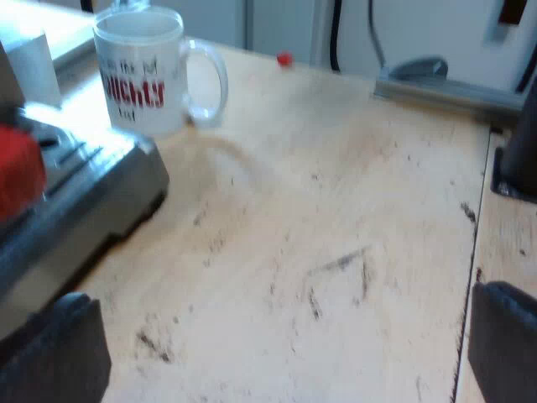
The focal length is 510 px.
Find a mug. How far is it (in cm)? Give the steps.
Location: (143, 71)
Endpoints: (102, 79), (219, 55)
Size in the image = √((219 − 102)² + (79 − 55)²) = 119 px
True size ≈ 10.9 cm
Distance from the camera = focal length × true size / size in the image = 510 × 10.9 / 119 = 46.7 cm
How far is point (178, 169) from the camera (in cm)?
46.5
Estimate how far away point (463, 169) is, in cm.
49.3
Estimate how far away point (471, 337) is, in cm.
11.9
